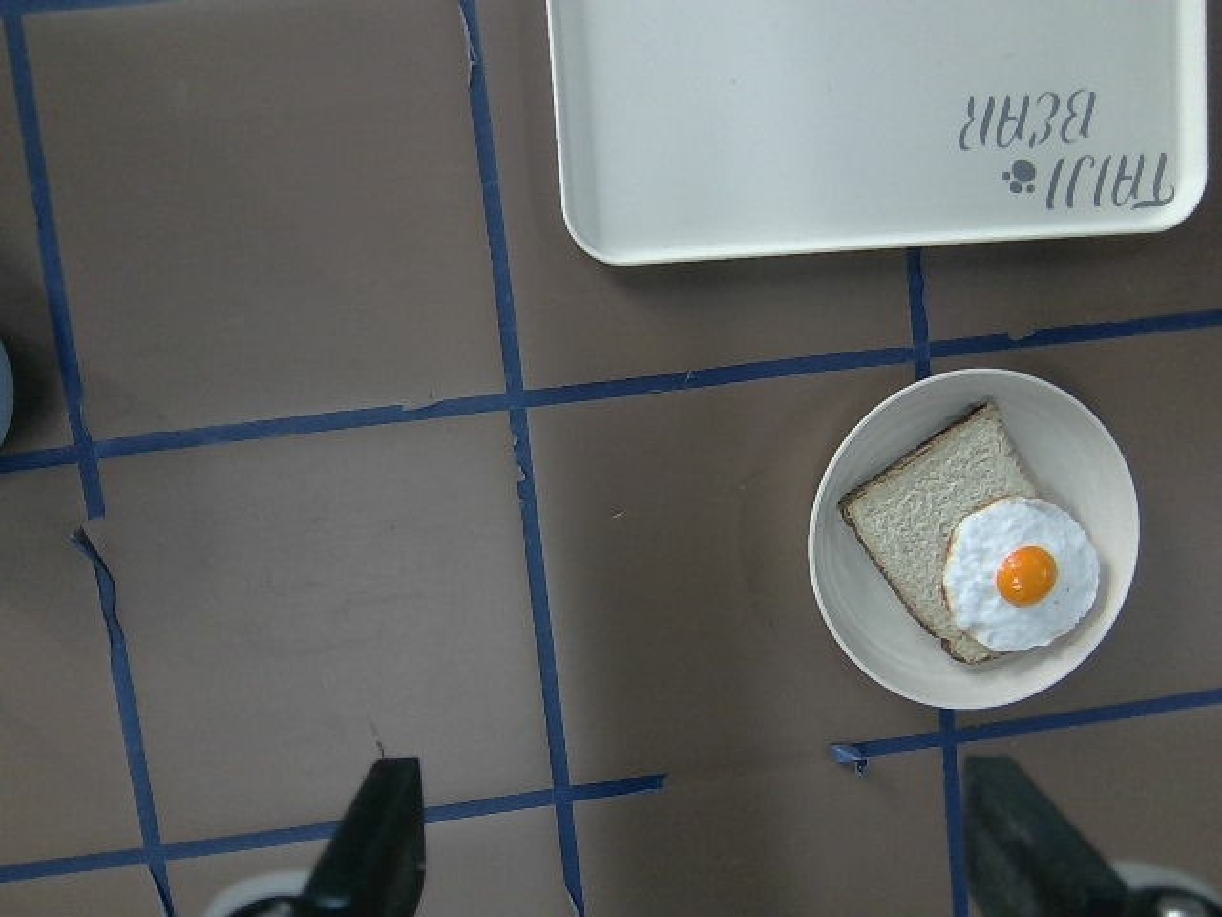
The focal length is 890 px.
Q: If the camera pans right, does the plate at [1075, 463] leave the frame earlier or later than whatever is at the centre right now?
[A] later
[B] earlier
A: [A]
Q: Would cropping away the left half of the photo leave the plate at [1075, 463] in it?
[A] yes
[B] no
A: [A]
